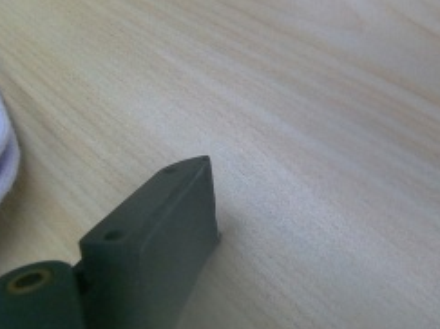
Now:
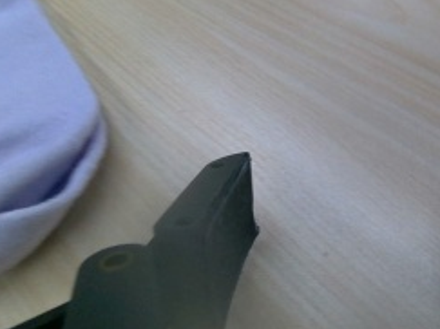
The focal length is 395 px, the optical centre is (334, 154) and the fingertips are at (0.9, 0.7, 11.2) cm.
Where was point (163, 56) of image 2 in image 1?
[95, 73]
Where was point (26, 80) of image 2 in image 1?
out of view
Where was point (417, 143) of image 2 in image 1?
[373, 163]
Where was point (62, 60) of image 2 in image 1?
out of view
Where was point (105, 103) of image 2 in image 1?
[24, 127]
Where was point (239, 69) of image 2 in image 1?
[179, 86]
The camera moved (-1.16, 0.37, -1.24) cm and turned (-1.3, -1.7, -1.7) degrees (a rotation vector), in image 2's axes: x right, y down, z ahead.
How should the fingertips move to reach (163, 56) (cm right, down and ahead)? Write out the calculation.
Same point in image 1: (95, 73)
Lens distortion: small
Corrected for the turn = (95, 73) rotated by (1.3, 1.7, 1.7) degrees = (112, 58)
Shift in x = 112 − 163 = -51 px
Pixels from centre = 112 − 334 = -222 px
Depth = (focal length × move right − pixels from centre × move ahead) / shift = (395 × (-1.16) − (-222) × (-1.24)) / (-51) = (-458.2 − 275.28) / (-51) = -733.48 / (-51) = 14.4 cm
Right of the camera = (x − centre x) × depth / focal length = (163 − 334) × 14.4 / 395 = -6.2 cm
Down from the camera = (y − centre y) × depth / focal length = (56 − 154) × 14.4 / 395 = -3.6 cm
From the fingertips = (right, down, depth) − fingertips = (-6.2, -3.6, 14.4) − (0.9, 0.7, 11.2) = (-7.1, -4.3, 3.2) cm
Between the fingers? no
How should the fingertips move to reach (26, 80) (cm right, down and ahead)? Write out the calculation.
Same point in image 1: out of view, so can't triangulate
Depth ≈ 13.8 cm
Right of the camera = (x − centre x) × depth / focal length = (26 − 334) × 13.8 / 395 = -10.8 cm
Down from the camera = (y − centre y) × depth / focal length = (80 − 154) × 13.8 / 395 = -2.6 cm
From the fingertips = (right, down, depth) − fingertips = (-10.8, -2.6, 13.8) − (0.9, 0.7, 11.2) = (-11.7, -3.3, 2.6) cm
Between the fingers? no
